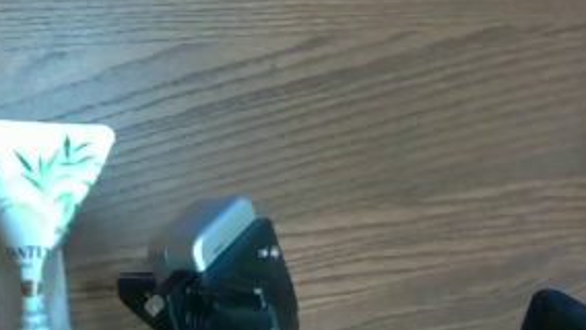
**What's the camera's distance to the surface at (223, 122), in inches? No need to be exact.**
17

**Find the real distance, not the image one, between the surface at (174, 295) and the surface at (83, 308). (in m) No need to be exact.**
0.16

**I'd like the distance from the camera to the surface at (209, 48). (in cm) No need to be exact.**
42

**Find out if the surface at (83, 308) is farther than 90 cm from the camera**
no

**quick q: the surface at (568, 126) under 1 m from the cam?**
yes

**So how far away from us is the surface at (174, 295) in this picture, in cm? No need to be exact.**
23

